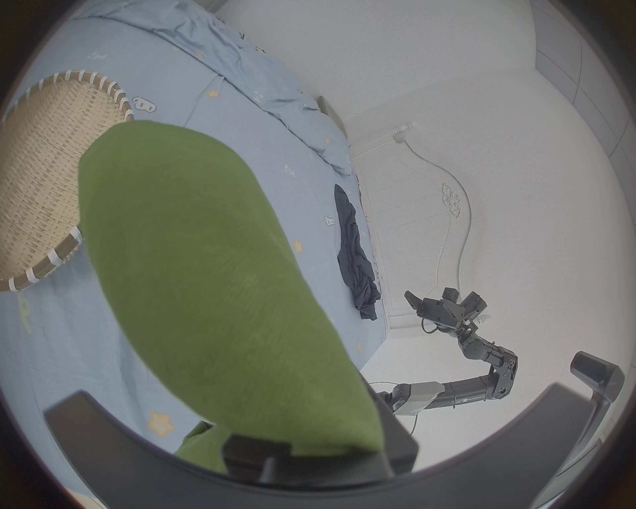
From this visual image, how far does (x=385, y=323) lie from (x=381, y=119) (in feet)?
5.495

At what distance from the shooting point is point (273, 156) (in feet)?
1.436

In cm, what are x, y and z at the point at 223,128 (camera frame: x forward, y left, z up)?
(30.2, 21.3, 28.4)

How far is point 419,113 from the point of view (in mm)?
1016

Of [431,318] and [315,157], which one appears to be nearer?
[431,318]

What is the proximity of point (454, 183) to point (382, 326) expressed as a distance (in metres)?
0.960

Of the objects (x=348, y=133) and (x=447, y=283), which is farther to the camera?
(x=348, y=133)

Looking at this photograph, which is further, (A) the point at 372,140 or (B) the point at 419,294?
(A) the point at 372,140

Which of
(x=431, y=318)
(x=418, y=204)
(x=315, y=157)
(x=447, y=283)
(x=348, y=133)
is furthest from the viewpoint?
(x=348, y=133)

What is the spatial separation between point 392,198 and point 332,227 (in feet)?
2.192

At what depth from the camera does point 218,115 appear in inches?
11.52

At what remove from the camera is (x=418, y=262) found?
0.915 m

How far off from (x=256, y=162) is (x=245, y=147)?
0.046m

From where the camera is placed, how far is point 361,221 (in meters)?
1.004

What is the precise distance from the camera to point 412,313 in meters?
0.887

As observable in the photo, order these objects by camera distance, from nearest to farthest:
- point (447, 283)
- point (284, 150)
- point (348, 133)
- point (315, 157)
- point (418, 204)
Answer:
point (284, 150) → point (315, 157) → point (447, 283) → point (418, 204) → point (348, 133)

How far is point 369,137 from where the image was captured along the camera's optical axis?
1.239 meters

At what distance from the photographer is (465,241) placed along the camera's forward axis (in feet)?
2.531

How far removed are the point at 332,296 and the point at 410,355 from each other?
0.738 metres

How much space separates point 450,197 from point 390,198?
15.12 inches

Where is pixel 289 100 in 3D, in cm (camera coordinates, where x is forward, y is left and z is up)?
(49.8, 10.6, 56.9)

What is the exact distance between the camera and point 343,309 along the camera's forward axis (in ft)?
1.828

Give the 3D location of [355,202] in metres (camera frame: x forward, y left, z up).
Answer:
(0.997, -0.223, 0.316)
